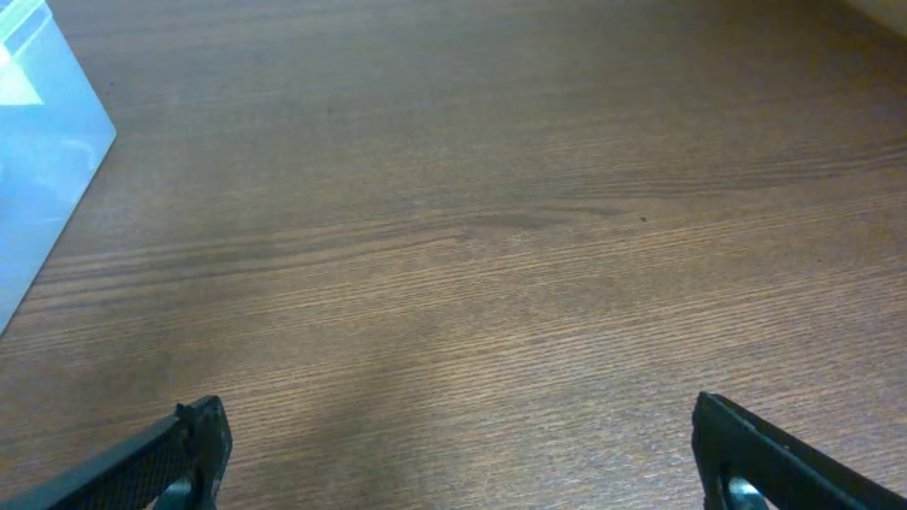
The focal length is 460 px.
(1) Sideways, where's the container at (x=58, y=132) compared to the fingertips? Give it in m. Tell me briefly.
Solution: Roughly 0.229 metres to the left for the container at (x=58, y=132).
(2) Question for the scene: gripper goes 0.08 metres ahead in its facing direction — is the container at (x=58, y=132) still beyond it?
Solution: yes
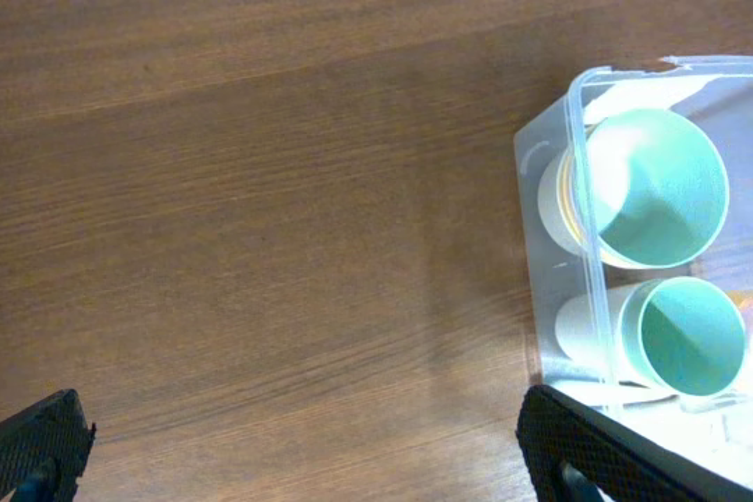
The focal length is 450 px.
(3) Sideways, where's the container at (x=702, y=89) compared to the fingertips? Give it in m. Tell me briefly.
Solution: Roughly 0.295 metres to the right for the container at (x=702, y=89).
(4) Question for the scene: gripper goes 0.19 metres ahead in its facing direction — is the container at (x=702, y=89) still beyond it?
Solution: yes
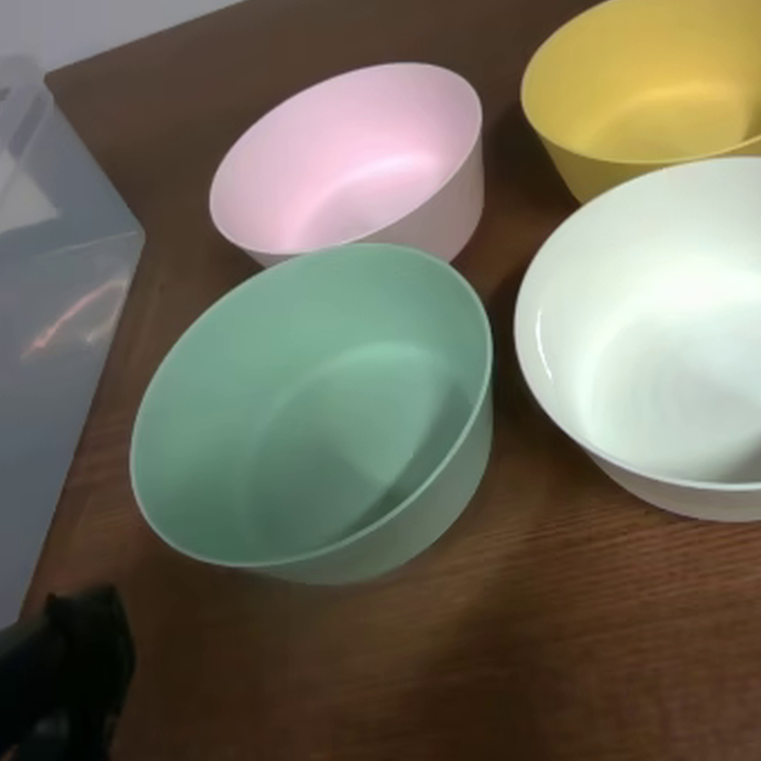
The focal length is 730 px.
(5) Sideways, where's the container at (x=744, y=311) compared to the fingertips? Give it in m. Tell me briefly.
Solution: Roughly 0.092 metres to the right for the container at (x=744, y=311).
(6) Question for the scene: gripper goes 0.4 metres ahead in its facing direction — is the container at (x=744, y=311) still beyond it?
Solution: no
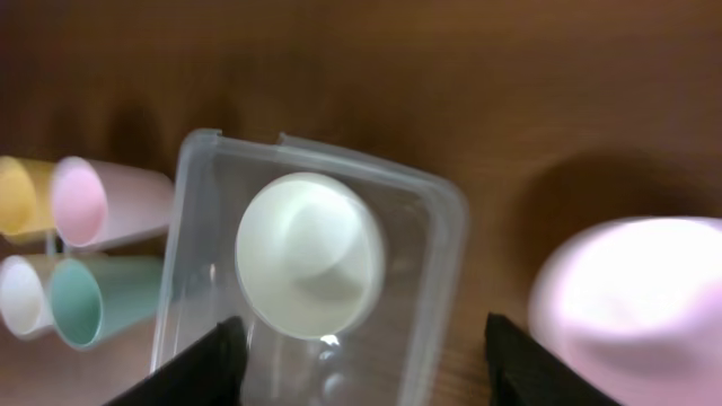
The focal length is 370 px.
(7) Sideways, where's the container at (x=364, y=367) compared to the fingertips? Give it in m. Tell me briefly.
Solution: Roughly 0.005 metres to the right for the container at (x=364, y=367).
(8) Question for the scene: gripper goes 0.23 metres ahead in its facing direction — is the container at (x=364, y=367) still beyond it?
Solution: no
